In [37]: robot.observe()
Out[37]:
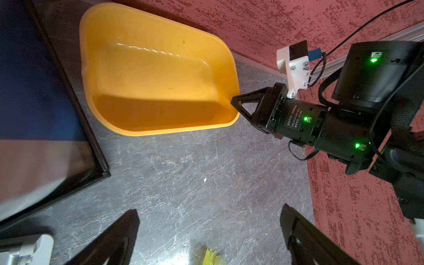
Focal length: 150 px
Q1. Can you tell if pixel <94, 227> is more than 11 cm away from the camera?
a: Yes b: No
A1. a

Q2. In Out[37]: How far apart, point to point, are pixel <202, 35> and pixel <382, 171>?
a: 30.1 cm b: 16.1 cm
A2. a

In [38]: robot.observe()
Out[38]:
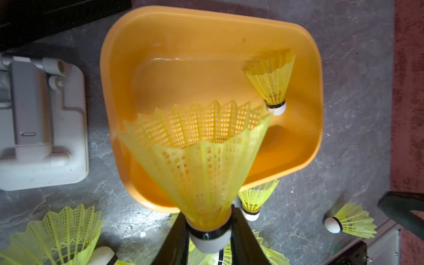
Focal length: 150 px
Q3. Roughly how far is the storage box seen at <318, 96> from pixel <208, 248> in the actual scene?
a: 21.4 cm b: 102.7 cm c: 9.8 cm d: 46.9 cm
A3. a

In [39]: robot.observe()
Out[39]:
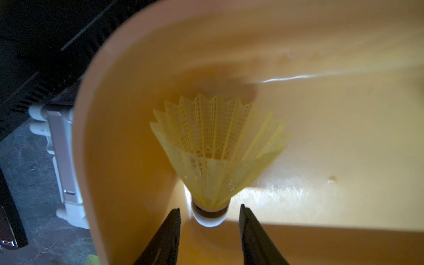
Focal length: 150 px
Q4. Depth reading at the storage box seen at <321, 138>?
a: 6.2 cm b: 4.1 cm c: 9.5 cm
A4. c

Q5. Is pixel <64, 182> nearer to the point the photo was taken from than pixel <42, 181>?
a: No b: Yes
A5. b

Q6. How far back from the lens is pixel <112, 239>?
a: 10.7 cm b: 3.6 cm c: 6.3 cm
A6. c

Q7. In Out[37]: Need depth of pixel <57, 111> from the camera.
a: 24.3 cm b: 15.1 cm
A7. b

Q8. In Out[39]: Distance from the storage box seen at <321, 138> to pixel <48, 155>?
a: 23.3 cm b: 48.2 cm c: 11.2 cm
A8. a

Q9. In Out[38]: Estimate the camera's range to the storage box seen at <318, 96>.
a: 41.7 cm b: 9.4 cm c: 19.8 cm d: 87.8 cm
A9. c

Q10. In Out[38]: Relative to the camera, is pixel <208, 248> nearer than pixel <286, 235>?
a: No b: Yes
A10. b

